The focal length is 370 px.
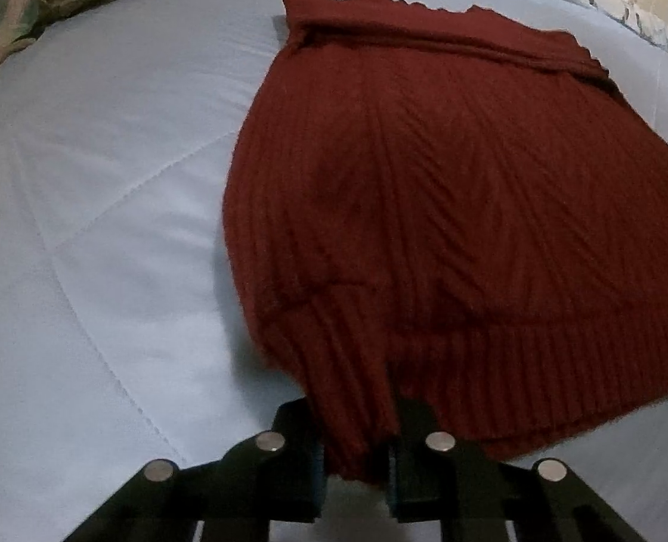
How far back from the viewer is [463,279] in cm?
14.4

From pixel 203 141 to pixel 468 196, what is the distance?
0.563 ft

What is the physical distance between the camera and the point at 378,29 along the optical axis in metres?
0.29

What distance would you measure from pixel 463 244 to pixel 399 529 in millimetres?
123

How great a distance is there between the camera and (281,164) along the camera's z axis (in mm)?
179

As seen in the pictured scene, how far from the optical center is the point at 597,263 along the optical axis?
6.14 inches

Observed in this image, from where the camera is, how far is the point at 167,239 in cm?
18.0

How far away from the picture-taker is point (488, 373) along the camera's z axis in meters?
0.12

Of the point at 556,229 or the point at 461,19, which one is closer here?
the point at 556,229

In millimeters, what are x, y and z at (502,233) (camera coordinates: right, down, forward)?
(80, -18, 162)

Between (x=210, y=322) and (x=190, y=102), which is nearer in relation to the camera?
(x=210, y=322)

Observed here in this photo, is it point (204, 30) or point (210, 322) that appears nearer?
point (210, 322)

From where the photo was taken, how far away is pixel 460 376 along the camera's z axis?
0.410ft

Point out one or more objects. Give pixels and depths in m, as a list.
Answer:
- pale blue quilt [53, 242]: 0.178 m
- dark red ribbed knit sweater [459, 195]: 0.176 m

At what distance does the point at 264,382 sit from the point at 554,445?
0.13 m

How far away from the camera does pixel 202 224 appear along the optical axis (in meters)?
0.19

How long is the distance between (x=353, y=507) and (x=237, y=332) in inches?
3.43

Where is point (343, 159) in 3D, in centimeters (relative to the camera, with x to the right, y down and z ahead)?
(0.5, -5.8, 18.5)
